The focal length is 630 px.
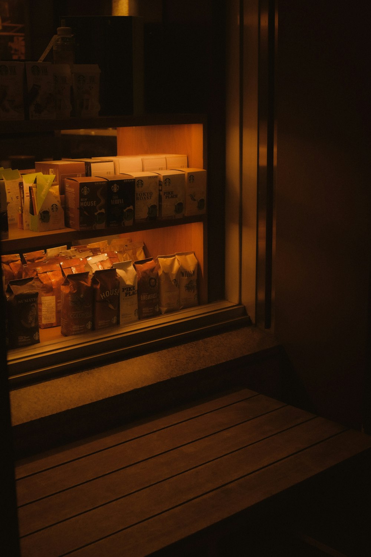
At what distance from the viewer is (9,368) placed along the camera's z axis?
7.25 ft

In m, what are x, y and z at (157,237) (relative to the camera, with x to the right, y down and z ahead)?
(-0.13, -0.19, 2.96)

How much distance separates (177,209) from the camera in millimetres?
2670

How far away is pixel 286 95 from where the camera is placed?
2.49 m

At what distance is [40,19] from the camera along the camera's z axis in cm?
341

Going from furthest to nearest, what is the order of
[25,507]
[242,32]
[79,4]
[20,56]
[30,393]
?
[20,56] > [79,4] > [242,32] > [30,393] > [25,507]

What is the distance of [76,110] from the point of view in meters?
2.33

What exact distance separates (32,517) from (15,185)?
1.19 m

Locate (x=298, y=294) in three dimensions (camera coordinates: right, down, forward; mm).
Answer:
(473, 68, 2637)

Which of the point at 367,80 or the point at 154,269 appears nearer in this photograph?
the point at 367,80

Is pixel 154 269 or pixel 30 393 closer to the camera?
pixel 30 393

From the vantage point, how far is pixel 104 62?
246 cm

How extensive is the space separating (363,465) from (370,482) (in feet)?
0.98

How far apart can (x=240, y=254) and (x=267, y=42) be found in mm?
892

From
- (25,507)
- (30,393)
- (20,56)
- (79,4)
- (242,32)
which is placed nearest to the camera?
(25,507)

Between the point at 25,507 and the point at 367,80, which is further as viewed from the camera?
the point at 367,80

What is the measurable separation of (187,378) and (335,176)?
95 centimetres

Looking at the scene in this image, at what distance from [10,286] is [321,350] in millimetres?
1270

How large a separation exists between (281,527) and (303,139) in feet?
4.91

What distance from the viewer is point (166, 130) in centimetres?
285

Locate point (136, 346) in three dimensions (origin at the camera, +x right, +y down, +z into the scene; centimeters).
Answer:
(-20, 27, 252)

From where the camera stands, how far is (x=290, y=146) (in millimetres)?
2521

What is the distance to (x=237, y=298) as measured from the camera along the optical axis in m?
2.87
